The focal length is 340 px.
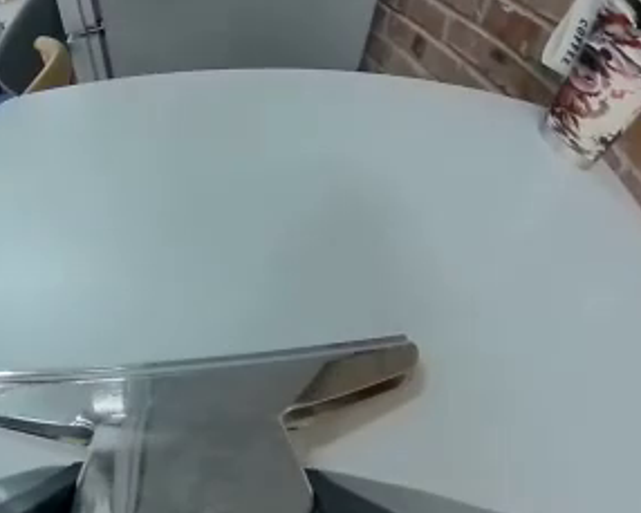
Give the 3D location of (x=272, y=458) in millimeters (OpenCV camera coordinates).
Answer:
(-11, 59, 89)

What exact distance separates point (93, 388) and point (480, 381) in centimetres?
15.1

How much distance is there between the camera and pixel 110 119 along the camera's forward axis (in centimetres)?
19.1

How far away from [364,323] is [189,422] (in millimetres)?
81

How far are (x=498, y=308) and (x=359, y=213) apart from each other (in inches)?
3.23

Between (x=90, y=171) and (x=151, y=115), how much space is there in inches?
2.51

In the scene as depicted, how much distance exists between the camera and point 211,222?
155mm

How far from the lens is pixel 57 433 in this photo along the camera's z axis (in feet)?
0.26

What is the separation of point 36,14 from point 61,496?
2.365 ft

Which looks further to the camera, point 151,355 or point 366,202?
point 366,202

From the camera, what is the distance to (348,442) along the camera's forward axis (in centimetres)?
11.1

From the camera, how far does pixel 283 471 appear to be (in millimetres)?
87

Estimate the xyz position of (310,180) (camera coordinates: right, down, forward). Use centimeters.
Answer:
(-0.5, -4.1, 18.9)

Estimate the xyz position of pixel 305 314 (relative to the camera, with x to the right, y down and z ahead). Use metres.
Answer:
(-0.005, 0.023, 0.138)

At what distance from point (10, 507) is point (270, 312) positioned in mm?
109

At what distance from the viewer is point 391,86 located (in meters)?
0.29

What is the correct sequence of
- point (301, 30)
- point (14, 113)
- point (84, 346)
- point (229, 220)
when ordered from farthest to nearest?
point (301, 30) → point (14, 113) → point (229, 220) → point (84, 346)

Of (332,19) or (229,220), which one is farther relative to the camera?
(332,19)

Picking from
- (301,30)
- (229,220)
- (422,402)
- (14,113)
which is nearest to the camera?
(422,402)

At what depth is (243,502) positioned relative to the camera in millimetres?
76

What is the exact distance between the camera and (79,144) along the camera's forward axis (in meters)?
0.17

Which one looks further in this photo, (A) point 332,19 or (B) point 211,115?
(A) point 332,19

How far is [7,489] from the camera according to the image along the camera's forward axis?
49 mm
